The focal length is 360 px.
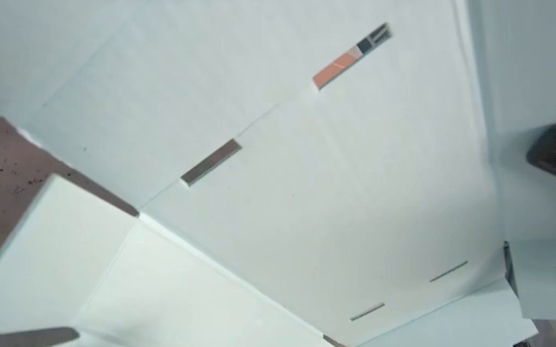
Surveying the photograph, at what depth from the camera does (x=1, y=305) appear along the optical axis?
8.0cm

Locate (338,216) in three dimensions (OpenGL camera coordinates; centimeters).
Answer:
(2.1, -1.5, -13.8)

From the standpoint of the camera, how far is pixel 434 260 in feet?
0.602

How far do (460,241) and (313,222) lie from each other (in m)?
0.079

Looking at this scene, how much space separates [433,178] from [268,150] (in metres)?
0.067

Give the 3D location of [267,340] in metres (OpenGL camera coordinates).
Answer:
(-0.006, -0.076, -0.173)

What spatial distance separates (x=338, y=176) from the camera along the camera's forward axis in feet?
0.407

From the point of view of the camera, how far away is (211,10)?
74 millimetres

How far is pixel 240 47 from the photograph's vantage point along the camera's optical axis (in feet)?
0.270

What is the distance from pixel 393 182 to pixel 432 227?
0.040 metres

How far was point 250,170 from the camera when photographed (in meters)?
0.110

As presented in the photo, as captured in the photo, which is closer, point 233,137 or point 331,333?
point 233,137

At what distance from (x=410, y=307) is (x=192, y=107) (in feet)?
0.583

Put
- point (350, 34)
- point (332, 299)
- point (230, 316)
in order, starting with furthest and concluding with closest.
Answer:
point (332, 299) → point (230, 316) → point (350, 34)

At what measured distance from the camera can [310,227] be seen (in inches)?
5.43

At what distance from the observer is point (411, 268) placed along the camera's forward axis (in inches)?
7.18

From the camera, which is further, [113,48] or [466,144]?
[466,144]

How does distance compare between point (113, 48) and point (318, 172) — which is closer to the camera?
point (113, 48)

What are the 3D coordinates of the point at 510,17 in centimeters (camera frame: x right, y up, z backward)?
(5.4, 3.4, -10.1)

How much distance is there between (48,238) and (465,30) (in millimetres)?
117

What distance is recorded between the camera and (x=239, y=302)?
0.150 m

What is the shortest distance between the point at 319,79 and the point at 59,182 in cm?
7.0

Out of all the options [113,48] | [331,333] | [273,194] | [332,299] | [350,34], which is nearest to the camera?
[113,48]
